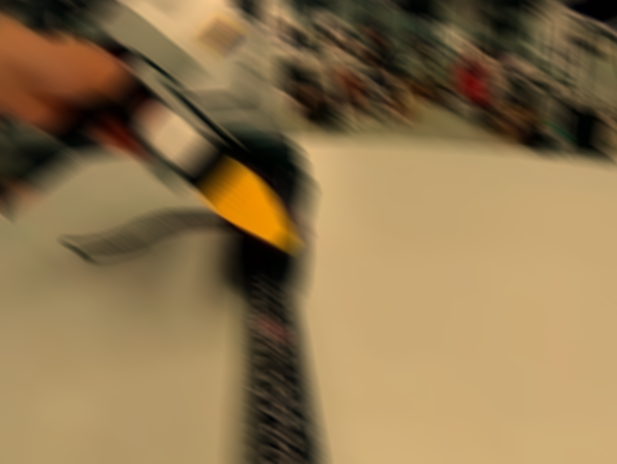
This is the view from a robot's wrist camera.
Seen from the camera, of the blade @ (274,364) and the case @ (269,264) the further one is the case.
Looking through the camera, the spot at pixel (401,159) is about 557 mm away.
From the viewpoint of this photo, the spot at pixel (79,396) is 174 mm away.
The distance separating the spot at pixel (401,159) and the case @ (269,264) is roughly 365 mm.
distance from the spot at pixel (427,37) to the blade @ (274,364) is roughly 6338 mm
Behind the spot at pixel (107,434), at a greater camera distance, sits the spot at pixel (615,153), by 4038 mm.
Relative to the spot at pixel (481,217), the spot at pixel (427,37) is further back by 5139 mm.
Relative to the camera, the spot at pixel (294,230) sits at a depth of 249 mm.
